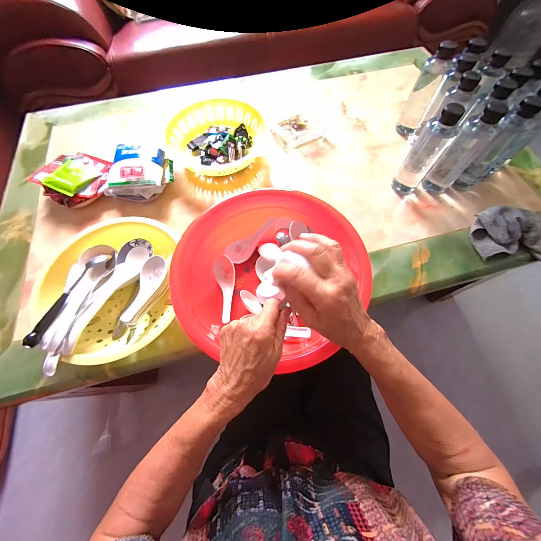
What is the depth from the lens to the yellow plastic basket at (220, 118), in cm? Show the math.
Opposite edges: (165, 132), (264, 132)
Actual size across the view ≈ 24.2 cm
Apparent size = 264 − 165 = 99 px
Focal length ≈ 230 px
Distance from the camera = focal length × actual size ÷ apparent size = 230 × 24.2 ÷ 99 = 56.2 cm
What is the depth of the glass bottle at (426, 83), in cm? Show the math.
Opposite edges: (449, 40), (403, 137)
Actual size across the view ≈ 24.6 cm
Apparent size = √((449 − 403)² + (137 − 40)²) = 107 px
Distance from the camera = focal length × actual size ÷ apparent size = 230 × 24.6 ÷ 107 = 52.9 cm
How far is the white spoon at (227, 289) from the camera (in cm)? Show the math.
Opposite edges: (218, 256), (229, 322)
Actual size across the view ≈ 12.3 cm
Apparent size = √((229 − 218)² + (322 − 256)²) = 67 px
Distance from the camera = focal length × actual size ÷ apparent size = 230 × 12.3 ÷ 67 = 42.2 cm
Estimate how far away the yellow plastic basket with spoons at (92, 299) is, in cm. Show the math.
Opposite edges: (100, 222), (100, 365)
Actual size across the view ≈ 25.2 cm
Apparent size = 365 − 222 = 143 px
Distance from the camera = focal length × actual size ÷ apparent size = 230 × 25.2 ÷ 143 = 40.5 cm
